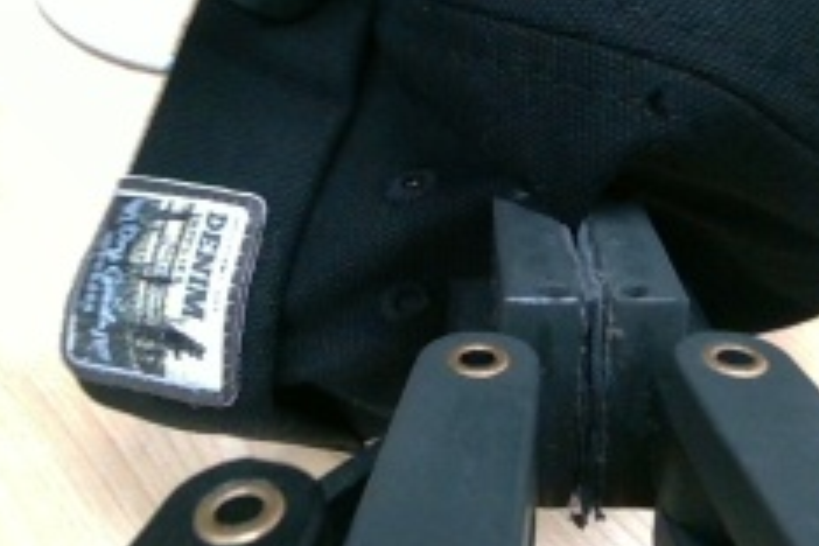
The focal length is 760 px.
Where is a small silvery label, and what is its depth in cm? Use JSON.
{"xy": [155, 309], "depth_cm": 11.6}
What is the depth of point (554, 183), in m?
0.092
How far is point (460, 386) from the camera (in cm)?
6.7
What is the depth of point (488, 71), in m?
0.091
